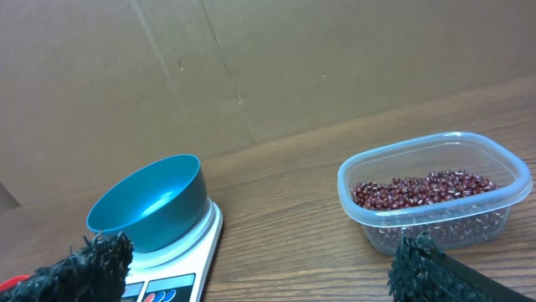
how far from the blue bowl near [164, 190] are the gripper tips right now
Tell me briefly.
Around 16.0 inches, I'd say.

Is the white scale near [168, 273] still farther away than 15 inches along the line the tool tip is pointing? (Y/N)
N

gripper has to go right for the white scale? (Y/N)
N

Tell me whether the white scale is above or below the gripper axis in the wrist view, and how far. Tell me briefly.
8.2 inches down relative to the gripper axis.

